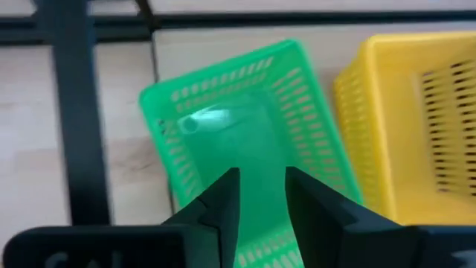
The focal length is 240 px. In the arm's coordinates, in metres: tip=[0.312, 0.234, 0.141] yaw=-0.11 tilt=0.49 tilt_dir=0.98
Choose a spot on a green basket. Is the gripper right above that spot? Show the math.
Green basket: at (239, 115)
Where the gripper would land: (218, 166)
Error right in the image ≈ 0.014 m
Error up in the image ≈ 0.048 m
Image right, in the arm's axes = (cos(yaw), sin(yaw)) = (cos(-0.11), sin(-0.11)) = (0.994, -0.110)
Image up, in the arm's axes = (-sin(yaw), cos(yaw)) = (0.110, 0.994)
Move = error right * image right + error up * image up = 0.014 * (0.994, -0.110) + 0.048 * (0.110, 0.994) = (0.019, 0.046) m
Target = tip + move = (0.312, 0.234) + (0.019, 0.046) = (0.331, 0.280) m
Distance to move = sqrt(0.019^2 + 0.046^2) = 0.050 m
Lined up (within 0.02 m)? 0.050 >= 0.02, so no
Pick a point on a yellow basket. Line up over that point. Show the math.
Yellow basket: at (405, 85)
Where the gripper would land: (218, 166)
Error right in the image ≈ 0.183 m
Error up in the image ≈ 0.080 m
Image right, in the arm's axes = (cos(yaw), sin(yaw)) = (cos(-0.11), sin(-0.11)) = (0.994, -0.110)
Image up, in the arm's axes = (-sin(yaw), cos(yaw)) = (0.110, 0.994)
Move = error right * image right + error up * image up = 0.183 * (0.994, -0.110) + 0.080 * (0.110, 0.994) = (0.191, 0.059) m
Target = tip + move = (0.312, 0.234) + (0.191, 0.059) = (0.503, 0.293) m
Distance to move = sqrt(0.191^2 + 0.059^2) = 0.200 m
Lined up already (within 0.02 m)? 0.200 >= 0.02, so no
